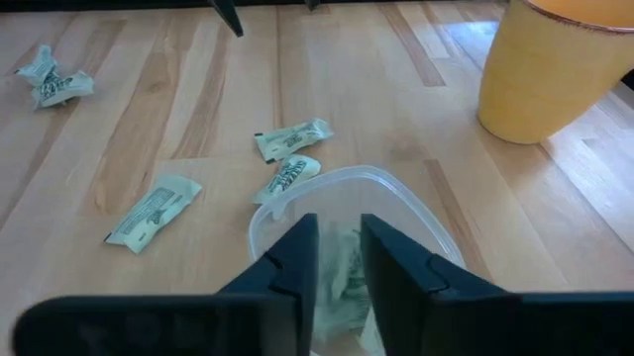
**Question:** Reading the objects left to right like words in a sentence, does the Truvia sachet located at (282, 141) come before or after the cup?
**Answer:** before

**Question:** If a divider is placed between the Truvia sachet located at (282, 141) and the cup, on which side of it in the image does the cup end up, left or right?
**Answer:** right

